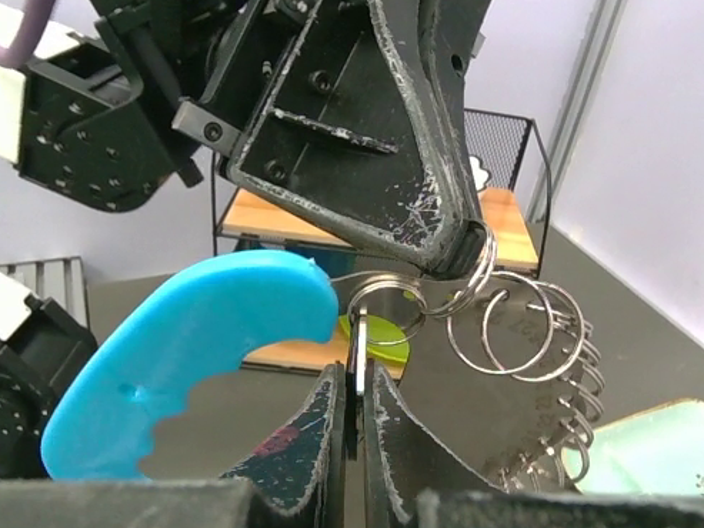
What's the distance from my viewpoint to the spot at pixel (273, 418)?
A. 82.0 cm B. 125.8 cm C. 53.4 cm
C
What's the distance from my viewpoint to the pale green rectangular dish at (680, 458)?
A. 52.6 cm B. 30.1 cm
A
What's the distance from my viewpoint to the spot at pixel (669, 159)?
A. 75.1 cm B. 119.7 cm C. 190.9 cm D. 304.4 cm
A
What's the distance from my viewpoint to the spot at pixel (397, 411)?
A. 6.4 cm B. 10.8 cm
B
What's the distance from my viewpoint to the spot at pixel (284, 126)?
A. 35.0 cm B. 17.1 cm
B
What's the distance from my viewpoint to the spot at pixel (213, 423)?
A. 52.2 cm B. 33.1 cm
A
